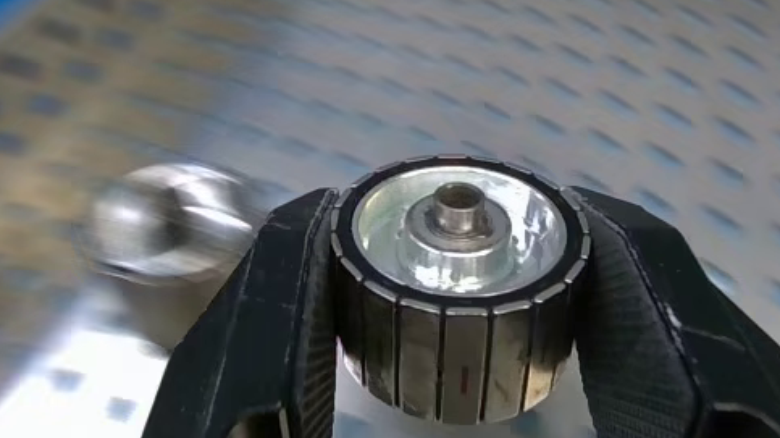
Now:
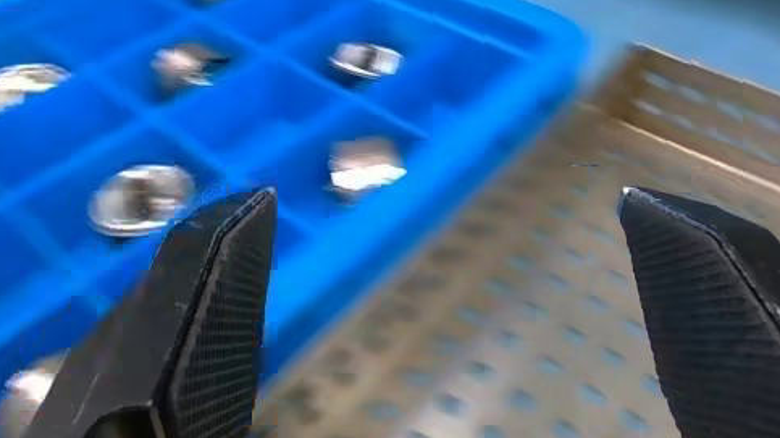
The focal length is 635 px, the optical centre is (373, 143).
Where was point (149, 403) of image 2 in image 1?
on the gripper
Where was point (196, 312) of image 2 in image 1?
on the gripper
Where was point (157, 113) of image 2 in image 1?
out of view
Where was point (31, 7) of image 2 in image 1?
out of view
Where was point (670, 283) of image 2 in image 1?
on the gripper
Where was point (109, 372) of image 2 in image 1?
on the gripper
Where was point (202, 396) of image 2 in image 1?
on the gripper
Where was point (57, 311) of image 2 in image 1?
out of view
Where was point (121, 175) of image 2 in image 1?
out of view
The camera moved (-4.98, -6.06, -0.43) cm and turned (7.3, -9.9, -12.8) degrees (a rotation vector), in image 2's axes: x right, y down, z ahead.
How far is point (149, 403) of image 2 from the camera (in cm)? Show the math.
In image 1: it moves with the camera, so can't triangulate
Depth ≈ 5.7 cm
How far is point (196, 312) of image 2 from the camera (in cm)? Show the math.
In image 1: it moves with the camera, so can't triangulate
Depth ≈ 6.8 cm
